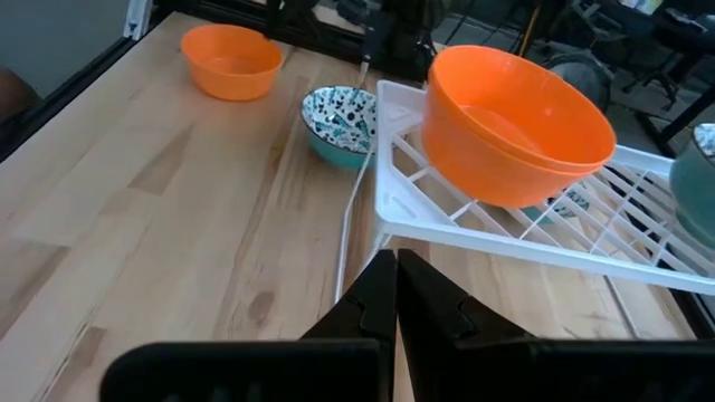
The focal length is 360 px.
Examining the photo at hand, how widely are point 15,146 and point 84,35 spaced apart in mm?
219

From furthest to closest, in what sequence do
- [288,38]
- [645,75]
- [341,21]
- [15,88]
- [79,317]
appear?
[645,75] > [341,21] > [288,38] > [15,88] > [79,317]

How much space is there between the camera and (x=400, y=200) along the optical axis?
0.21m

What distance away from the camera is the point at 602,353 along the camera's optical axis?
0.03 m

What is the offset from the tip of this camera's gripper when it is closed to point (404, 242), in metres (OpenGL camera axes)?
(0.033, -0.024, -0.275)

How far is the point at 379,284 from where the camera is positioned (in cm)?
7.8

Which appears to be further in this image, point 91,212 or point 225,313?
point 91,212

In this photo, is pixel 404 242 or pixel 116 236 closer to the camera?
pixel 116 236

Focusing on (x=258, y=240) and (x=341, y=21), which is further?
(x=341, y=21)

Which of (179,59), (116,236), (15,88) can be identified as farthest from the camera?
(179,59)

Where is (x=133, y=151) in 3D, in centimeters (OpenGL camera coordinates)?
(-23.6, 5.3, -36.7)

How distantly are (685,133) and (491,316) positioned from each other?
3.95 meters

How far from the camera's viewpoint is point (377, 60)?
59.7cm

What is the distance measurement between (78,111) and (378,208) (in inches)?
15.01

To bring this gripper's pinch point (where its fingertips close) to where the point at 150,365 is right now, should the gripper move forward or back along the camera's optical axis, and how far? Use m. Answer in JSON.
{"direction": "back", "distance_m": 0.075}

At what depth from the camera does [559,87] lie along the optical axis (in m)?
0.25

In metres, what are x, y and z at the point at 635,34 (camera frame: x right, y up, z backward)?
(2.225, 1.391, -2.940)

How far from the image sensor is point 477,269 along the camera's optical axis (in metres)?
0.39

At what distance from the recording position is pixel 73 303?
26.2cm

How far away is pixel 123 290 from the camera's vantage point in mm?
277

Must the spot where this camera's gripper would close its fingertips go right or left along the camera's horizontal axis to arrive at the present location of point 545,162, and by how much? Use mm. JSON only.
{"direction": "right", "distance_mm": 83}

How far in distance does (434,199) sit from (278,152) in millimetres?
193

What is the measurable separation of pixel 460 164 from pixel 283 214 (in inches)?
8.24

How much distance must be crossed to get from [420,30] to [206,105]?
0.34 meters

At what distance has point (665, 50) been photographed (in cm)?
315.6

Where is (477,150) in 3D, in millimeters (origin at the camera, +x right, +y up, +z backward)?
(61, 29, -196)

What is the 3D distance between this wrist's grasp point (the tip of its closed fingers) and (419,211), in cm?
10.5
